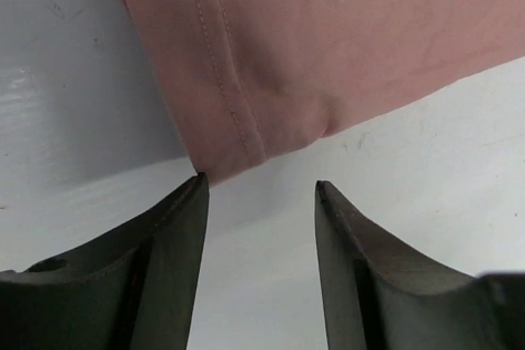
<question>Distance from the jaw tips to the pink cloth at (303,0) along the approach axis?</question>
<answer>5 cm</answer>
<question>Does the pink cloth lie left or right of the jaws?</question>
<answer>Right</answer>
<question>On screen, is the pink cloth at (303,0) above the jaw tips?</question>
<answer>Yes</answer>
